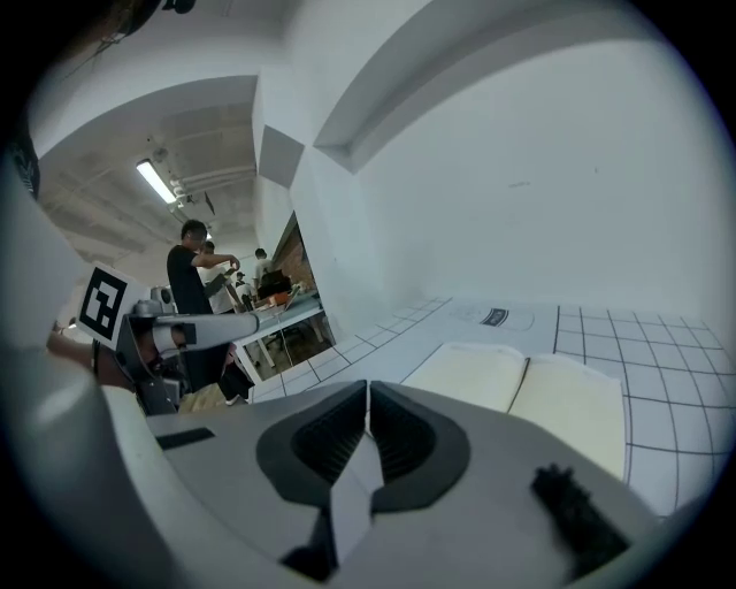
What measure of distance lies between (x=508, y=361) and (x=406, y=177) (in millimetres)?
576

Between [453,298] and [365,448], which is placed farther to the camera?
[453,298]

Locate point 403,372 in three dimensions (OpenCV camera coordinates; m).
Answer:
(0.055, 0.133, 0.281)

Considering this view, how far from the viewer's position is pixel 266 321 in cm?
100.2

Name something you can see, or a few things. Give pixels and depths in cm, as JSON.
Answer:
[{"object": "notebook", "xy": [520, 392], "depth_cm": 16.0}, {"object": "bench", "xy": [292, 313], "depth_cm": 108.6}]

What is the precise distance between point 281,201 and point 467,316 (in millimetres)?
1729

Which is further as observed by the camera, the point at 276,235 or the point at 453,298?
the point at 276,235

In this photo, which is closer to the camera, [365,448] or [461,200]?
[365,448]

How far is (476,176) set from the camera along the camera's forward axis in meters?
0.343

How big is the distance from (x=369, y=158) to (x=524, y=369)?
794mm

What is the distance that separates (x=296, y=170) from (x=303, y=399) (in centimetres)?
100.1

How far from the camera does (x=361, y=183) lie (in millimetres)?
677

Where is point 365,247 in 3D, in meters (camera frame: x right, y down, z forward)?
(-0.025, -0.205, 0.739)

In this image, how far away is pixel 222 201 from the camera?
286.8cm

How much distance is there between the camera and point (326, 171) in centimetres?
62.7

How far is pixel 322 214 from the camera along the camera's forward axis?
0.643 m

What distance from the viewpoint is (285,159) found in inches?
26.15

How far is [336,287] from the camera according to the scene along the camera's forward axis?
769 mm
